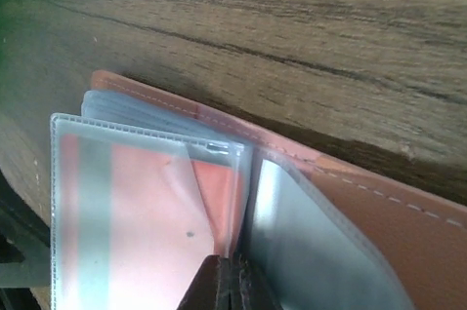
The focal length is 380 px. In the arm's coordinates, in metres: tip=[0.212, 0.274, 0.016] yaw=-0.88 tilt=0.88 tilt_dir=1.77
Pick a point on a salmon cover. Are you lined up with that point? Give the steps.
Salmon cover: at (403, 229)
Spot straight below the gripper: (247, 271)
Gap right in the image ≈ 0.039 m
Gap up in the image ≈ 0.020 m
Image right, in the arm's axes = (cos(yaw), sin(yaw)) = (cos(-0.88), sin(-0.88)) = (0.637, -0.771)
Image up, in the arm's axes = (-sin(yaw), cos(yaw)) = (0.771, 0.637)
Move = gap right × image right + gap up × image up = 0.039 × (0.637, -0.771) + 0.020 × (0.771, 0.637) = (0.040, -0.017) m
Target = tip + move = (0.212, 0.274) + (0.040, -0.017) = (0.252, 0.257) m
Length of the move = √(0.040² + (-0.017)²) = 0.043 m
Lined up (within 0.02 m)? 0.043 ≥ 0.02, so no
